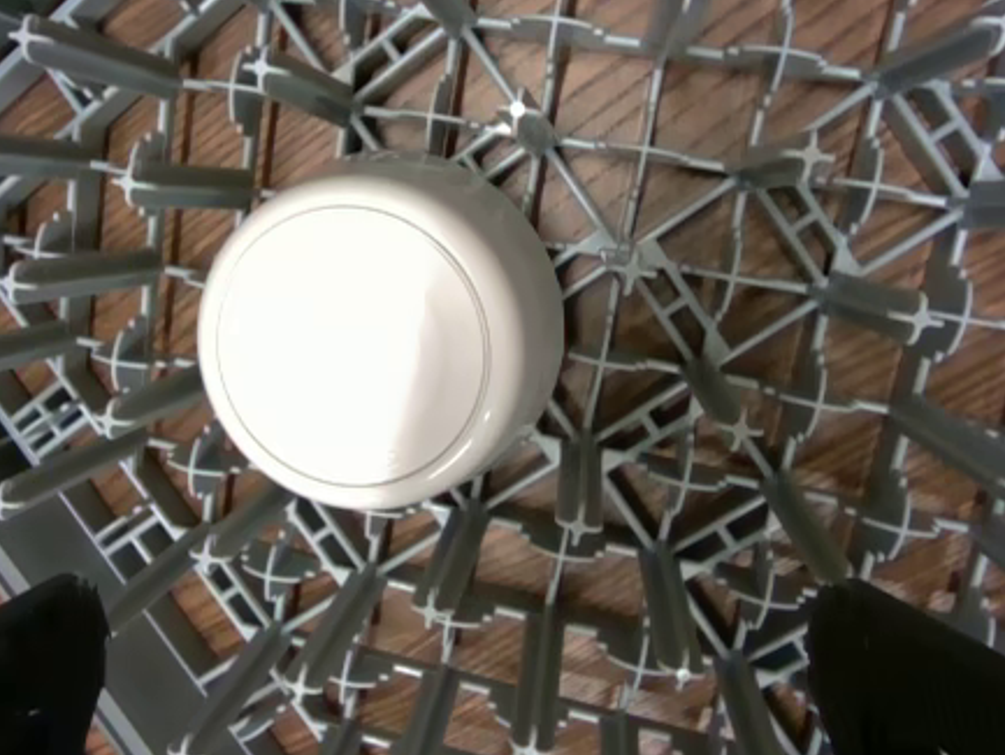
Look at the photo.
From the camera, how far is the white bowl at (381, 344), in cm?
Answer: I'd say 21.6 cm.
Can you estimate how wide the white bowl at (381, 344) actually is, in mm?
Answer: 116 mm
